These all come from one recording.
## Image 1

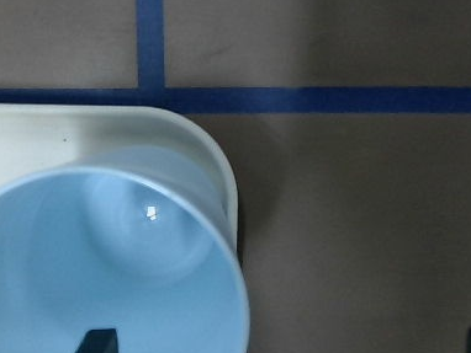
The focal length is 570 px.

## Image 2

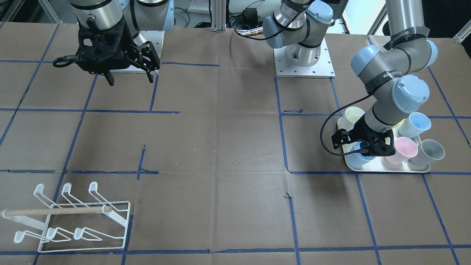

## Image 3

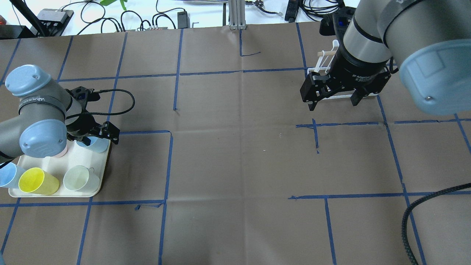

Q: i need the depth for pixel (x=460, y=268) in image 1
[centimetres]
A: 22.6 centimeters
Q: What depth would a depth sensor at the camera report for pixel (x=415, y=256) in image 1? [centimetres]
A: 22.5 centimeters
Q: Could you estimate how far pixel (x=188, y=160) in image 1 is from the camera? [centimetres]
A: 21.4 centimeters
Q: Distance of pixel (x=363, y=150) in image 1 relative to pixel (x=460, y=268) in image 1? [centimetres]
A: 6.3 centimeters
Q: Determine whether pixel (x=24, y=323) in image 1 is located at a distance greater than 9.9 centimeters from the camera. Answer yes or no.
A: Yes
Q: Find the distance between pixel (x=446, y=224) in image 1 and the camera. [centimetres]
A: 22.2 centimeters
